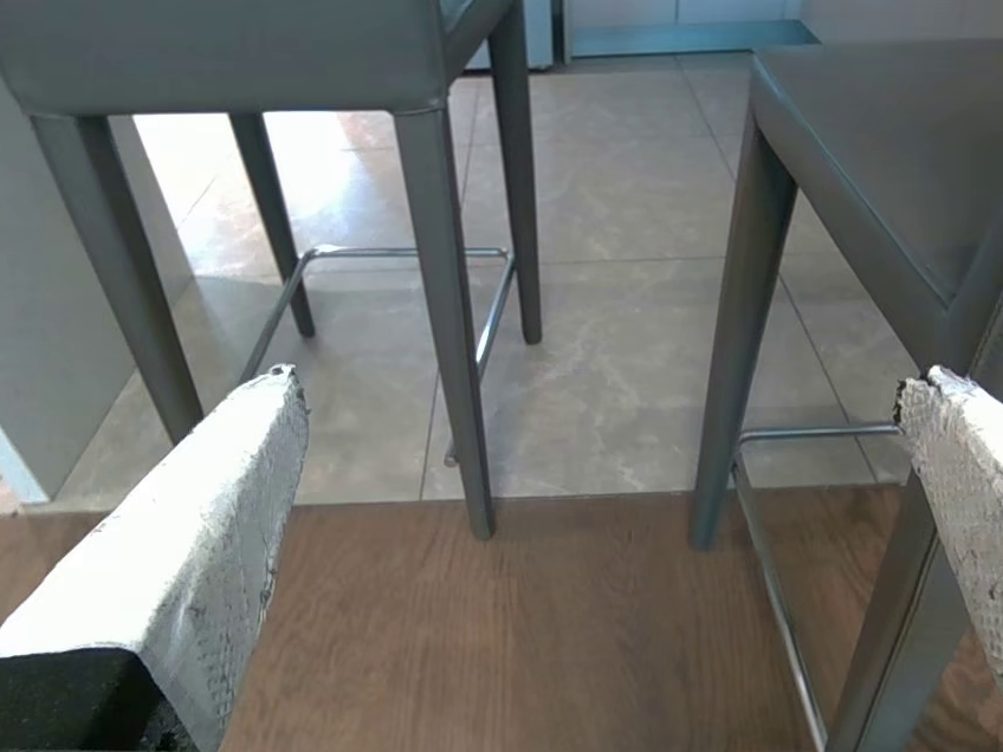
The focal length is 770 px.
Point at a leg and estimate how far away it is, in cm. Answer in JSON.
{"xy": [77, 143], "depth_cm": 65.1}
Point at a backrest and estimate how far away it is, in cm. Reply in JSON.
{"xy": [97, 57], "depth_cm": 59.3}
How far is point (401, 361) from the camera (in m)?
1.21
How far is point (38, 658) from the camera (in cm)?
7.5
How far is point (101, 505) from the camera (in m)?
1.01
